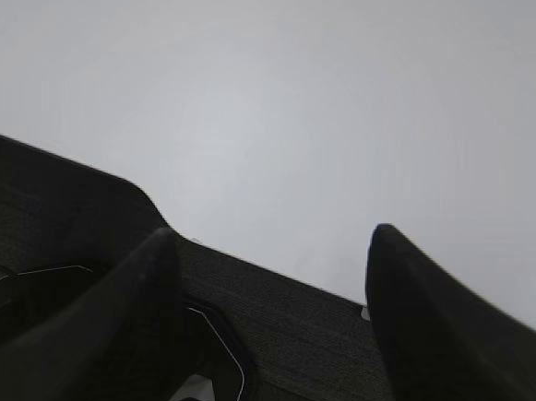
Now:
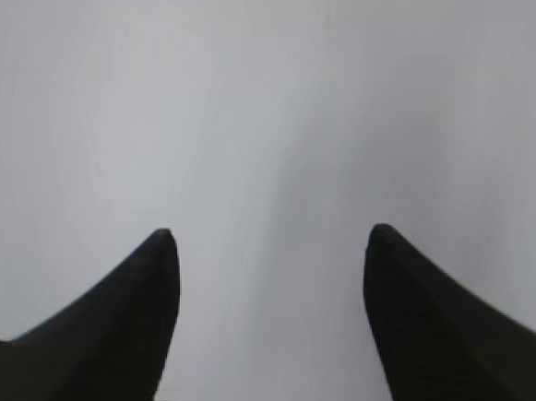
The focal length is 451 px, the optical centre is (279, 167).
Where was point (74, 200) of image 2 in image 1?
[168, 69]
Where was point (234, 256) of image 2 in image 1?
[276, 129]
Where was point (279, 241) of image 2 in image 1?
[313, 124]
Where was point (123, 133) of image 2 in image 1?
[214, 31]
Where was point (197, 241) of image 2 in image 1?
[250, 112]
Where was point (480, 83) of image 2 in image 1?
[483, 36]
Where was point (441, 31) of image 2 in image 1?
[454, 0]
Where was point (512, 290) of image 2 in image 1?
[513, 198]
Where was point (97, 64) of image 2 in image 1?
out of view
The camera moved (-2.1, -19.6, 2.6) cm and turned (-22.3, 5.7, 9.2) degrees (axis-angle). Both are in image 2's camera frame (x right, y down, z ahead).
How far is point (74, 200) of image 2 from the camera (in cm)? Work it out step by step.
Same point in image 1: (168, 69)
Lens distortion: small
Corrected for the turn = (168, 69) rotated by (22.3, -5.7, -9.2) degrees = (60, -121)
Disparity in y = -121 − 200 = -321 px
Pixels from centre = -121 − 167 = -288 px
Depth = (focal length × move down − pixels from centre × move ahead) ÷ disparity = (451 × (-19.6) − (-288) × 2.6) ÷ (-321) = (-8839.6 − (-748.8)) ÷ (-321) = -8090.8 ÷ (-321) = 25.2 cm
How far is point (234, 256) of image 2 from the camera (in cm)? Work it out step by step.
Same point in image 1: (276, 129)
Lens distortion: small
Corrected for the turn = (276, 129) rotated by (22.3, -5.7, -9.2) degrees = (205, -59)
Disparity in y = -59 − 256 = -315 px
Pixels from centre = -59 − 167 = -226 px
Depth = (focal length × move down − pixels from centre × move ahead) ÷ disparity = (451 × (-19.6) − (-226) × 2.6) ÷ (-315) = (-8839.6 − (-587.6)) ÷ (-315) = -8252 ÷ (-315) = 26.2 cm
